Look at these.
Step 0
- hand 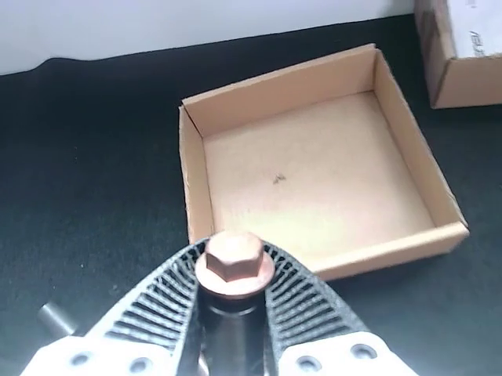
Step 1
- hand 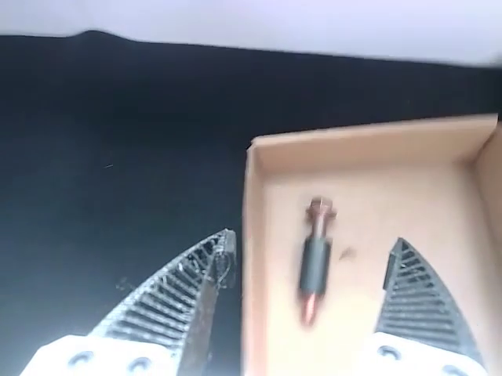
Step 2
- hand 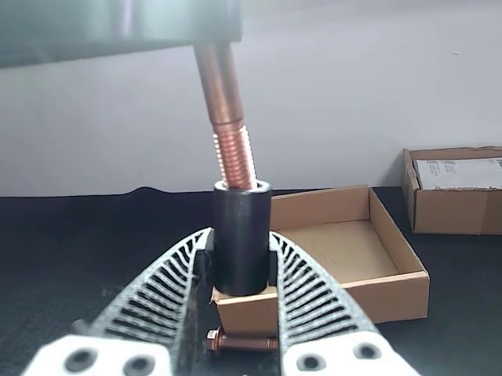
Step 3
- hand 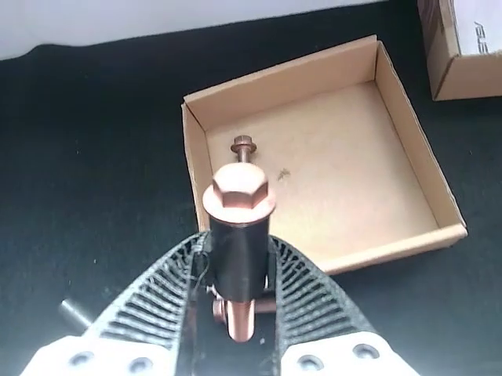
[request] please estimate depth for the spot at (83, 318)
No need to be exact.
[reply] 26 centimetres
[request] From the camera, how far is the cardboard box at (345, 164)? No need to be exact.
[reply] 27 centimetres
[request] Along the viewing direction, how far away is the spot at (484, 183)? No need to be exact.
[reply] 25 centimetres
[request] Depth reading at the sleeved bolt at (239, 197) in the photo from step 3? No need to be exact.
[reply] 11 centimetres
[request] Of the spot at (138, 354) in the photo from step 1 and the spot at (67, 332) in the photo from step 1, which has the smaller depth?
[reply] The spot at (138, 354) in the photo from step 1
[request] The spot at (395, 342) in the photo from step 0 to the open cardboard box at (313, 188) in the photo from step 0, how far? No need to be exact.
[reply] 11 centimetres
